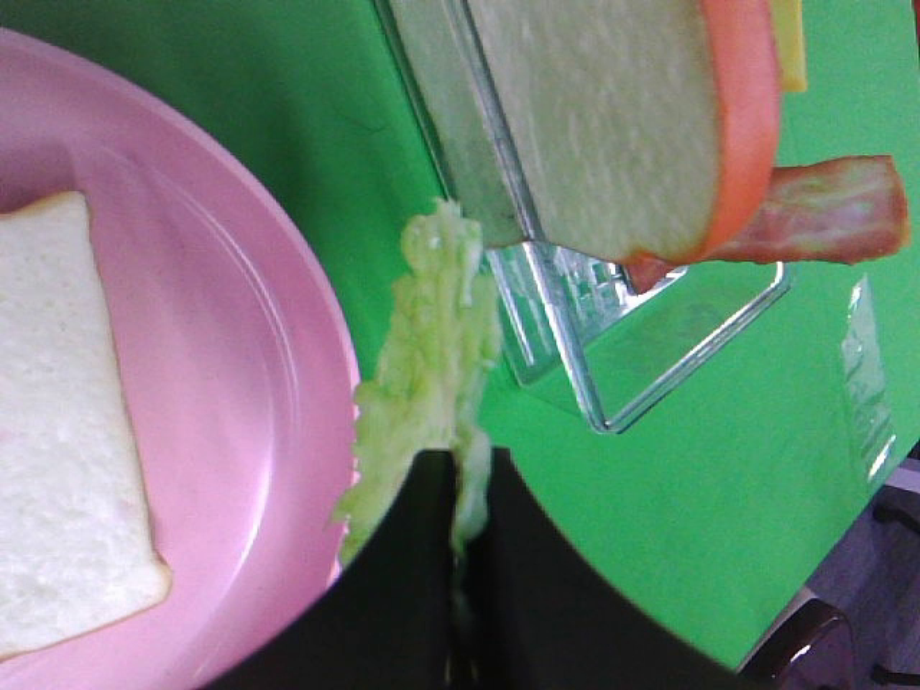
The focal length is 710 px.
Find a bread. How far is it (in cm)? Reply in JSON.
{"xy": [81, 567], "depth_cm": 17.6}
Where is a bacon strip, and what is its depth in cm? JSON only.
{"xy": [838, 209], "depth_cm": 28.6}
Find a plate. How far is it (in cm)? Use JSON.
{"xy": [235, 344], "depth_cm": 21.2}
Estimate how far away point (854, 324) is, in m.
0.456
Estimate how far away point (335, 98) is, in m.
0.235
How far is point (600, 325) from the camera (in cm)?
31.3
